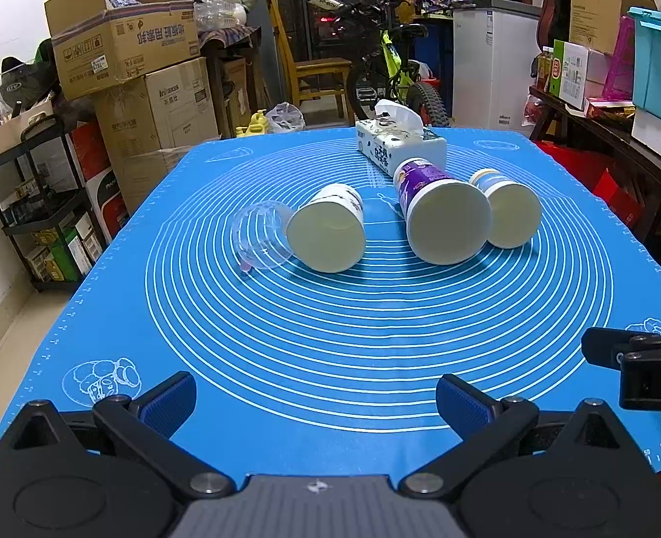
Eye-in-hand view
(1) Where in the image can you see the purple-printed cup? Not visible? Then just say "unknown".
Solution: (441,213)
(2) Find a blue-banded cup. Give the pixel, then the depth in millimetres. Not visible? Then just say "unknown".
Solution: (508,207), 323 mm
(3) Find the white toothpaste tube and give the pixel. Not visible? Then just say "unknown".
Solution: unknown
